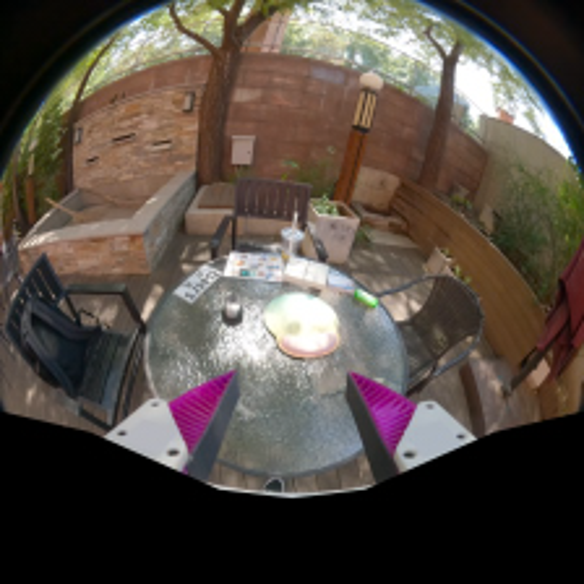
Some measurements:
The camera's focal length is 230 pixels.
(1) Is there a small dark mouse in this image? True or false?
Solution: True
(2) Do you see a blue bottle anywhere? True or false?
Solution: False
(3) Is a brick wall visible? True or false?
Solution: True
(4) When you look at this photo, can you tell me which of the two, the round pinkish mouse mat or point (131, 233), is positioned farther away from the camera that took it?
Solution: point (131, 233)
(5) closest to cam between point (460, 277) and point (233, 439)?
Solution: point (233, 439)
